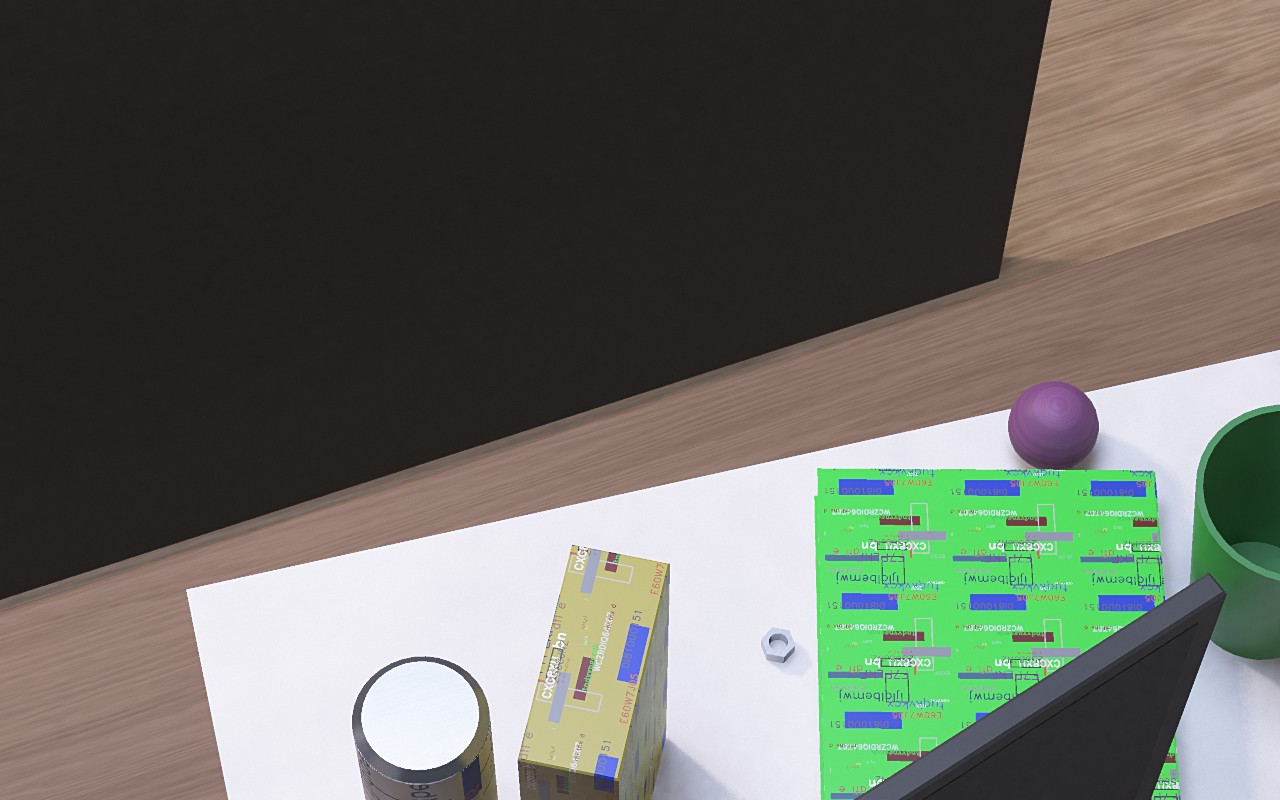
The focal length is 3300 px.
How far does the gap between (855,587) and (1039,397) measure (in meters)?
0.120

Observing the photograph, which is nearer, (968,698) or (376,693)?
(376,693)

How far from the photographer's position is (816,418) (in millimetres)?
1480

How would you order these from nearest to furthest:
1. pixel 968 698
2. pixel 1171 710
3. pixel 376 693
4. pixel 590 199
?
pixel 1171 710 → pixel 376 693 → pixel 968 698 → pixel 590 199

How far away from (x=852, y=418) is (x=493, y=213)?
0.555m

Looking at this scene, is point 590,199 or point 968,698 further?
point 590,199

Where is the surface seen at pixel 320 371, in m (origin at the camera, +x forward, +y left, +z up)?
(2.076, 0.201, 0.018)

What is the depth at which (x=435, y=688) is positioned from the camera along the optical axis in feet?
4.161

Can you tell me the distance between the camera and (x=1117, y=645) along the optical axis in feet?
2.992

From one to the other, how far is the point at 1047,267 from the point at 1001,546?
0.912m

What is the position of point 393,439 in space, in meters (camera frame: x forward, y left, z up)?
(2.186, 0.163, -0.026)

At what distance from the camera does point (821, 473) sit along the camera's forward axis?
1434mm

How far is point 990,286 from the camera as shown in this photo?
2298 mm

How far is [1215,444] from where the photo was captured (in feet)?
4.450

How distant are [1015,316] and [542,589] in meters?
0.255

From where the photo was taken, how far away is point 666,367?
2238mm

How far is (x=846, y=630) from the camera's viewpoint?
1398 millimetres
